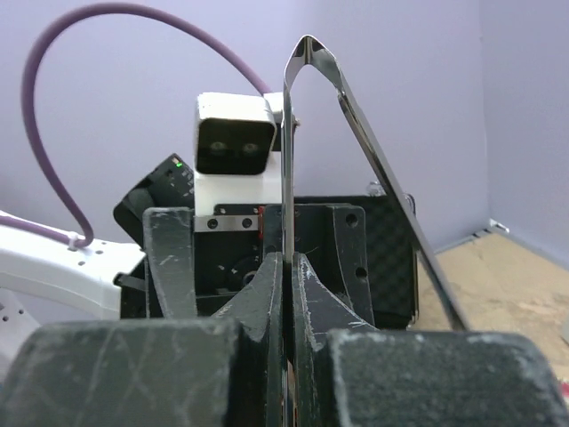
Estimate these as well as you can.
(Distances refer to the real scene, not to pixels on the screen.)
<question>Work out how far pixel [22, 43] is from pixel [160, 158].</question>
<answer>Roughly 24.8 centimetres.</answer>
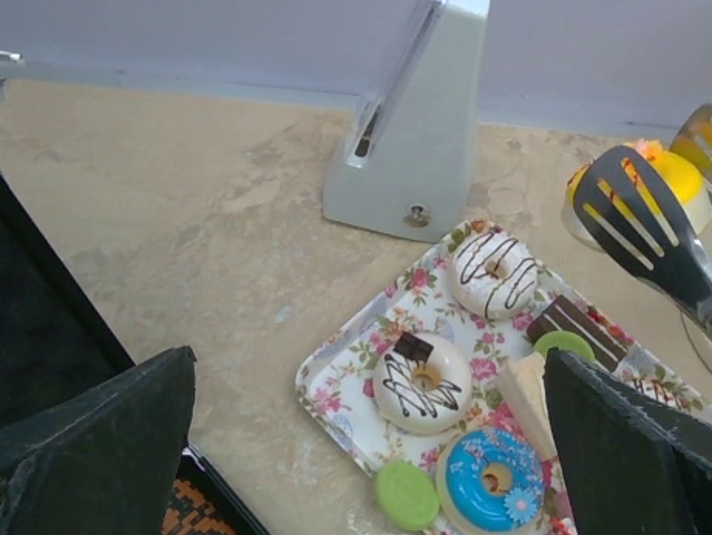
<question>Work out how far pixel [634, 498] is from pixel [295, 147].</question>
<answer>Roughly 46.2 centimetres.</answer>
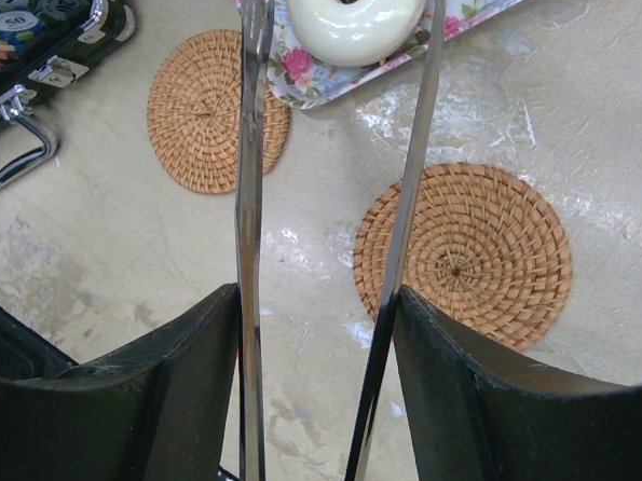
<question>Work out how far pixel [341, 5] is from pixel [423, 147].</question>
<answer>Roughly 7.8 centimetres.</answer>
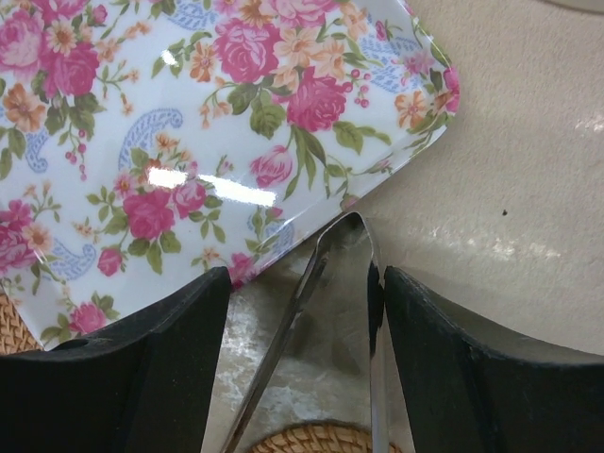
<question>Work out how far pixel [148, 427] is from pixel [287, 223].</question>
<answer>Roughly 9.9 centimetres.</answer>
